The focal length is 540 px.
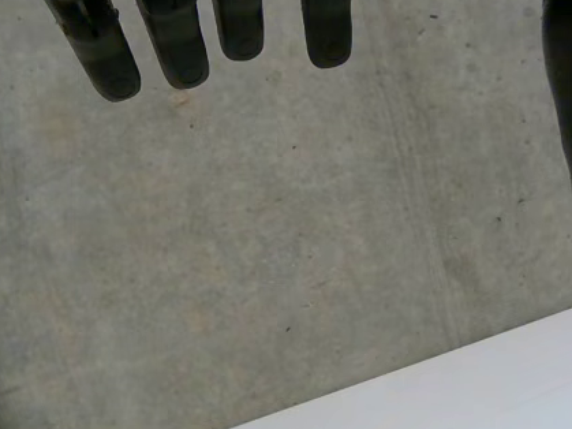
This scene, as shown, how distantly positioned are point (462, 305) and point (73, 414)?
509mm

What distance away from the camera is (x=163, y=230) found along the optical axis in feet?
2.166

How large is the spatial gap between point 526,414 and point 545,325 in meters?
0.201

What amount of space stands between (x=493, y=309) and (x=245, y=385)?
34.5cm

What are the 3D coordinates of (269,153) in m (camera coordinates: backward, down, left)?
(-0.658, -0.074, 0.019)

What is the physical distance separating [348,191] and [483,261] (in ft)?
0.680

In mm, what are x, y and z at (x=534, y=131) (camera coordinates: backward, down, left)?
(-679, -110, -328)

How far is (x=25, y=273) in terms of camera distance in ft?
2.151

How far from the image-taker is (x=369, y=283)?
684mm

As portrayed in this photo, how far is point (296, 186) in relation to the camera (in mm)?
665

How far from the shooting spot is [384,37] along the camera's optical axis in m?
0.653

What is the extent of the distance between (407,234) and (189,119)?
0.304 metres

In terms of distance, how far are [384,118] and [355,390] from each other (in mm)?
348

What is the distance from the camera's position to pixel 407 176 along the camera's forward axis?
26.51 inches

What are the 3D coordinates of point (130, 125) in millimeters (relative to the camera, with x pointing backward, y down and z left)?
(-645, -103, 178)

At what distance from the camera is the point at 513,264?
695mm

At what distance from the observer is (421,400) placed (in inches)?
23.74

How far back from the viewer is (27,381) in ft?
2.193
